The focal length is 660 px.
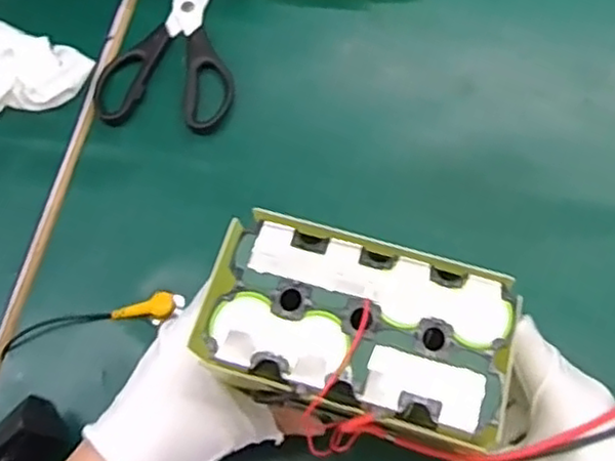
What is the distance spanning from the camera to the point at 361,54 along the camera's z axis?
0.53m

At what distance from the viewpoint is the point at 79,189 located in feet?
1.70

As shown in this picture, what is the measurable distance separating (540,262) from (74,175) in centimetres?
35.1

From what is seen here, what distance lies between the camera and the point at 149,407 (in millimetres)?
380

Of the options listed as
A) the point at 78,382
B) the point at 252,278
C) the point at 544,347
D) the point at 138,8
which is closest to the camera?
the point at 252,278

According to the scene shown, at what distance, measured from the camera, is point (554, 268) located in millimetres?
445

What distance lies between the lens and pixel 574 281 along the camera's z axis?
1.451 feet

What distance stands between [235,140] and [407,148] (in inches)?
5.23

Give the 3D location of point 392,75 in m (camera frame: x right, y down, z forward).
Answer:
(0.070, -0.127, 0.520)

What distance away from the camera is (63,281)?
1.631ft

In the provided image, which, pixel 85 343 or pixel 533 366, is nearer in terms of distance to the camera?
pixel 533 366

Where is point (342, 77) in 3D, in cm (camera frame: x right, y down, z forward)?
(3.0, -12.6, 52.5)

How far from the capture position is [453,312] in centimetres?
31.4

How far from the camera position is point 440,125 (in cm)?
49.7

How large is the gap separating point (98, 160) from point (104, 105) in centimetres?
4.5

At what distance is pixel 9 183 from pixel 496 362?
397mm

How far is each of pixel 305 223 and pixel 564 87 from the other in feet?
0.90

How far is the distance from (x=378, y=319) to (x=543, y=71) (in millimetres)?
293

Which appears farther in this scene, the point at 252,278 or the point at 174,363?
the point at 174,363

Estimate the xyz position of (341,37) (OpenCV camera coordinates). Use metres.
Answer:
(0.030, -0.165, 0.543)

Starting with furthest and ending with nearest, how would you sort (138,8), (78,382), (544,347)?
(138,8), (78,382), (544,347)

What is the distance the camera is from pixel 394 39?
537 millimetres
